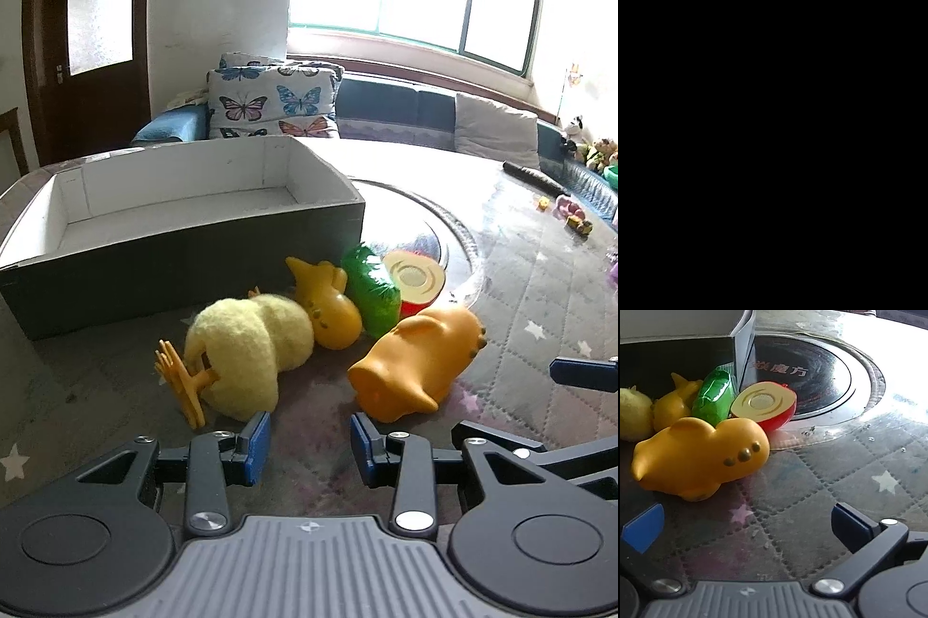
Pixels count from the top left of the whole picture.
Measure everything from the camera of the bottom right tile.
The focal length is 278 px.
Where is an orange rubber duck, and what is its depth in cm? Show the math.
Location: (702, 461)
Edge pixels: (641, 486), (757, 424)
Apparent size = sqrt((757 - 641)**2 + (486 - 424)**2) = 132 px
True size ~ 8.7 cm
Distance = focal length * true size / apparent size = 278 * 8.7 / 132 = 18.3 cm
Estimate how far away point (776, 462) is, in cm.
21.7
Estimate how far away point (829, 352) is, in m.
0.390
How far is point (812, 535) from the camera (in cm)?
16.7
